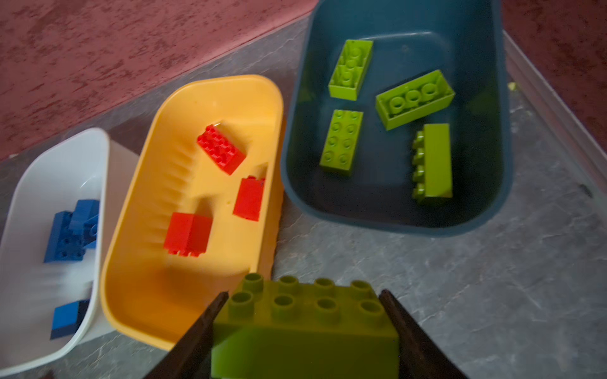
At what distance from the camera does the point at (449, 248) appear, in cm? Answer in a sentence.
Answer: Measured from the camera, the point at (449, 248) is 19.1 centimetres away.
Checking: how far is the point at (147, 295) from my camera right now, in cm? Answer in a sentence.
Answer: The point at (147, 295) sits 22.6 centimetres from the camera.
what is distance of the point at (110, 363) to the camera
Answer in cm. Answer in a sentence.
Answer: In camera coordinates, the point at (110, 363) has a depth of 24.8 centimetres.
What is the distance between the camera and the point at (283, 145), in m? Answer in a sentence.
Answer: The point at (283, 145) sits 0.190 metres from the camera.
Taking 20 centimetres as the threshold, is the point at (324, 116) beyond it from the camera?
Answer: yes
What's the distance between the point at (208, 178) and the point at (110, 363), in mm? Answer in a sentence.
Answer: From the point at (208, 178) to the point at (110, 363) it is 230 millimetres.
